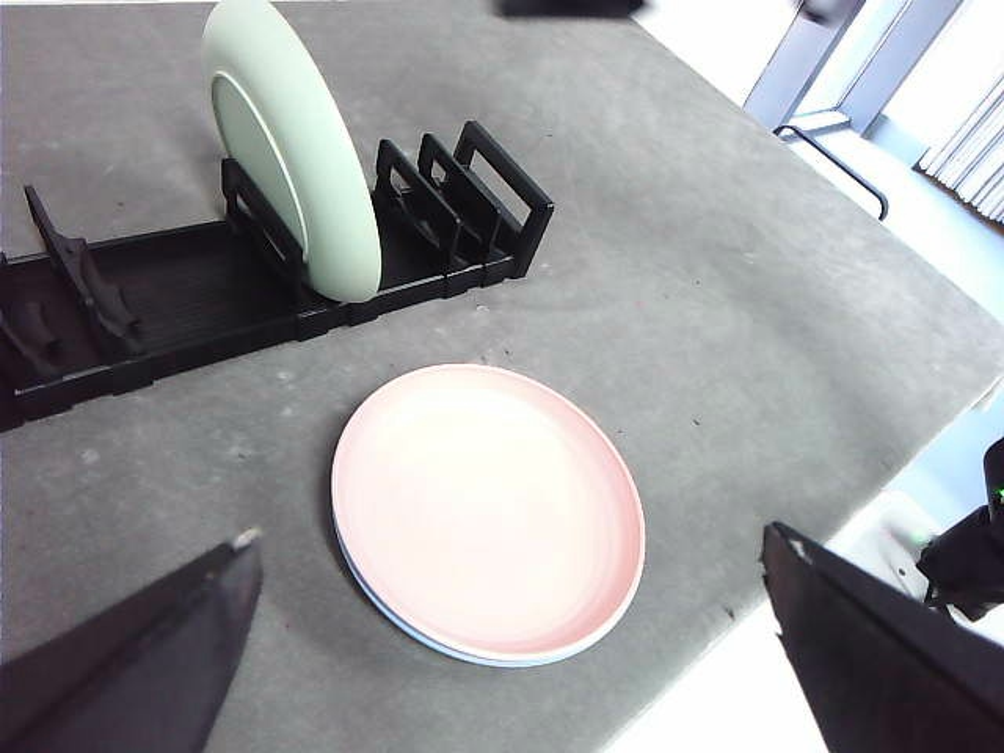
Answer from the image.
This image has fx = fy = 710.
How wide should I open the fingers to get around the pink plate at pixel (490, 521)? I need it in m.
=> I'd put it at 0.199 metres.
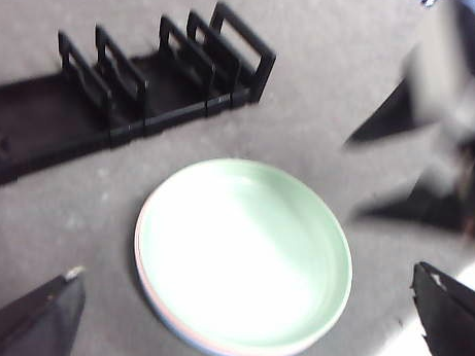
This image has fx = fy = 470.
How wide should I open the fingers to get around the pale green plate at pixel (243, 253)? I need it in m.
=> I'd put it at 0.203 metres.
